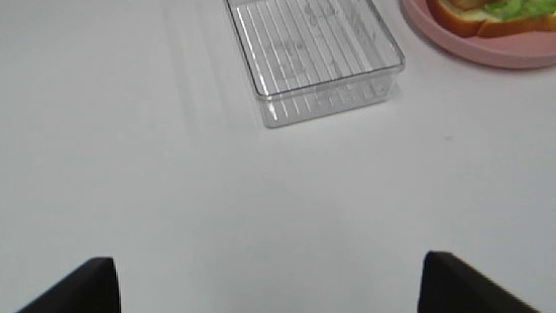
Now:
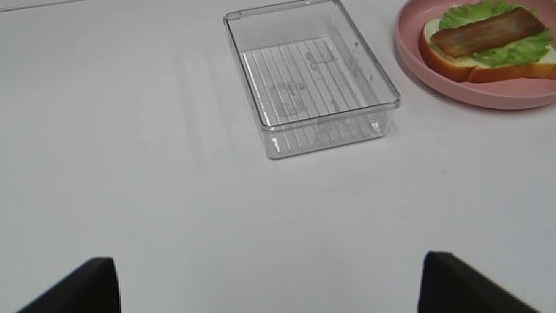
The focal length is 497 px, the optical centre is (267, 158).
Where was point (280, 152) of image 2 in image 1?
[277, 121]
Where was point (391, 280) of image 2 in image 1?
[393, 256]
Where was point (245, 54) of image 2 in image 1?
[239, 8]
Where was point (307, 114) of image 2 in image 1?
[306, 78]
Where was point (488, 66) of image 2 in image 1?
[500, 19]
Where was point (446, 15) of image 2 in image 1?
out of view
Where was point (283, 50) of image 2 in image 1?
[279, 3]
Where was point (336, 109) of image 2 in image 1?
[337, 71]
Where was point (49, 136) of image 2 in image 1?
[34, 106]
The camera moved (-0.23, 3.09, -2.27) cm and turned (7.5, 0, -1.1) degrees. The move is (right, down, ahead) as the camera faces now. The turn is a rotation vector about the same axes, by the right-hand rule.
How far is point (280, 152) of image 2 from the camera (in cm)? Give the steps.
In image 1: (277, 121)
Lens distortion: small
Corrected for the turn = (277, 121) rotated by (-7.5, 0, 1.1) degrees = (277, 186)
Parallax in y = 186 - 152 = 34 px
Pixels from centre = 186 - 158 = 28 px
Depth = (focal length * move down - pixels from centre * move ahead) / parallax = (497 * 3.09 - 28 * (-2.27)) / 34 = (1535.73 - (-63.56)) / 34 = 1599.29 / 34 = 47.0 cm
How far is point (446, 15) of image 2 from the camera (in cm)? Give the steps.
In image 1: out of view, so can't triangulate
Depth by eye ≈ 57.6 cm
